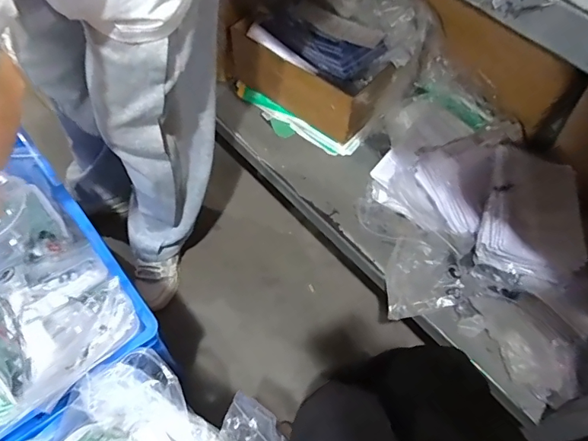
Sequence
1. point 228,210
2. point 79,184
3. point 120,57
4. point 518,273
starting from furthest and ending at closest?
point 228,210, point 79,184, point 518,273, point 120,57

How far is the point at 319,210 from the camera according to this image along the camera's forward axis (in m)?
0.971

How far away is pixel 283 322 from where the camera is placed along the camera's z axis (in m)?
1.019

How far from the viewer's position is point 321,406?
1.722 ft

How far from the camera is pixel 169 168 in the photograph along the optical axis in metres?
0.824

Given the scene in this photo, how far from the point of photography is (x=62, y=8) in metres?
0.614

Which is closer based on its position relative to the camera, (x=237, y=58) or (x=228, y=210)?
(x=237, y=58)

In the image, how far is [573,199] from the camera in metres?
0.857

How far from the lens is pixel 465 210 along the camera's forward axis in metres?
0.883

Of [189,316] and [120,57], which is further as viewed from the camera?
[189,316]

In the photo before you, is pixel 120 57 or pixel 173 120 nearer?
pixel 120 57

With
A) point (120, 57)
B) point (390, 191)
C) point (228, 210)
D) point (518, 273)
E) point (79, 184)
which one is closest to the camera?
point (120, 57)

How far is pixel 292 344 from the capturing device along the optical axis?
0.999 metres

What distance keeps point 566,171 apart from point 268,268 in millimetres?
627

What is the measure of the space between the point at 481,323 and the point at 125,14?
2.458 ft

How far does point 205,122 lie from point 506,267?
1.941 ft

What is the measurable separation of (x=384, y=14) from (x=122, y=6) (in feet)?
1.973

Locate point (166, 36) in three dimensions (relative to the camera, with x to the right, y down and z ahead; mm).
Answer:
(-169, -240, 618)

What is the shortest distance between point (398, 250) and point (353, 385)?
16.40 inches

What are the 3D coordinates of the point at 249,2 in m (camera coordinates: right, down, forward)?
(-0.096, -0.458, 1.012)

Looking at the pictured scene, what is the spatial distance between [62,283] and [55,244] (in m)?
0.115

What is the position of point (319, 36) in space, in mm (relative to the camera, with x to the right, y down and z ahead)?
(51, -389, 1021)

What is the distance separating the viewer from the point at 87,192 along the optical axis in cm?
106.4
